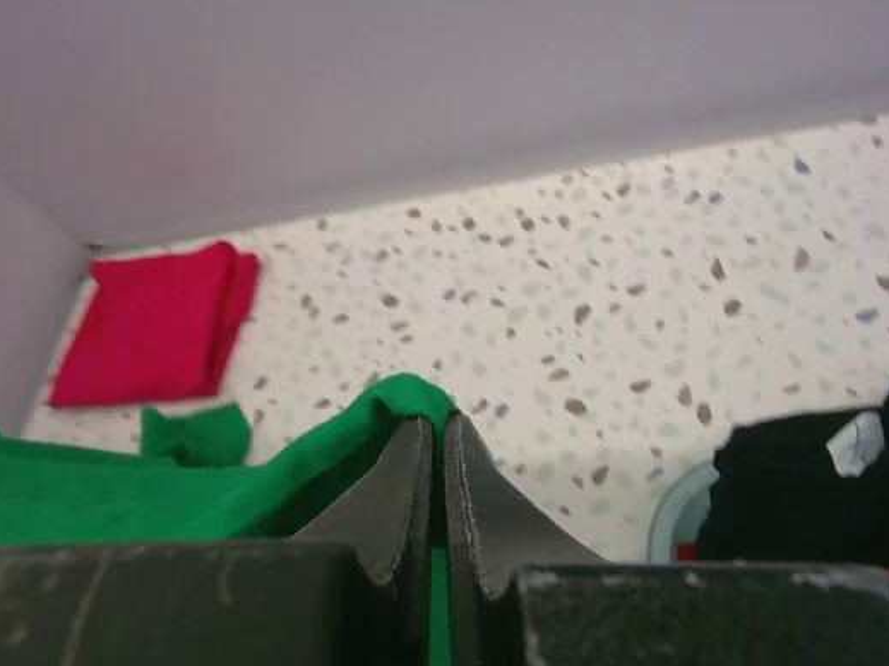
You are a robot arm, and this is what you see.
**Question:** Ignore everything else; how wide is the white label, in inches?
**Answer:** about 1.1 in

